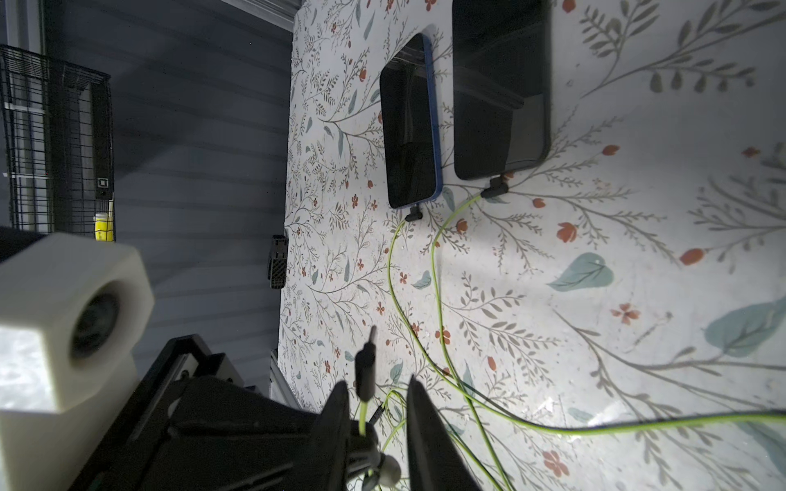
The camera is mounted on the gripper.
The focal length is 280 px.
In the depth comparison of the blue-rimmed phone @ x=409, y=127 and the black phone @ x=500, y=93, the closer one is the black phone.
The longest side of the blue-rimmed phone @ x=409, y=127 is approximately 5.8 inches.
